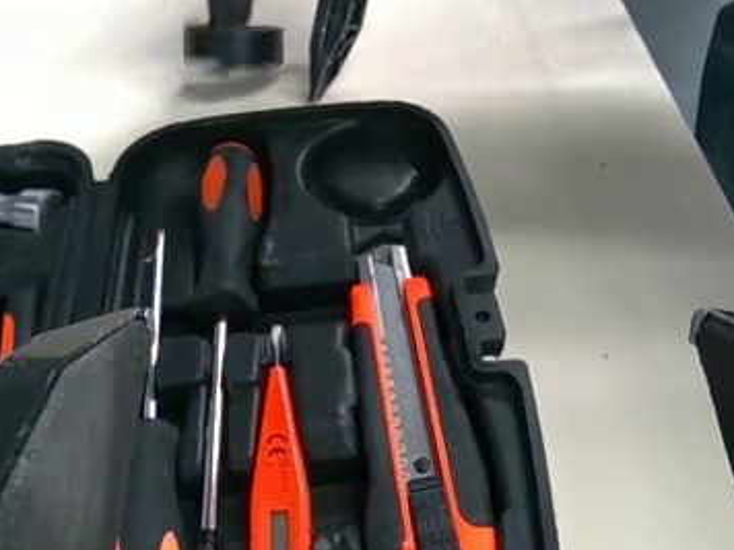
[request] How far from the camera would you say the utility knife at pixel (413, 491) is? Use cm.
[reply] 22.9
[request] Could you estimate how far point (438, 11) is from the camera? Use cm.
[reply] 43.8
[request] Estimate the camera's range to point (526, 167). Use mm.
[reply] 347
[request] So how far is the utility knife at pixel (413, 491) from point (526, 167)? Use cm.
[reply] 16.8
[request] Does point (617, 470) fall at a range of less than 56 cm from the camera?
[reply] yes
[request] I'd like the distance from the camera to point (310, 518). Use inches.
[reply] 9.1
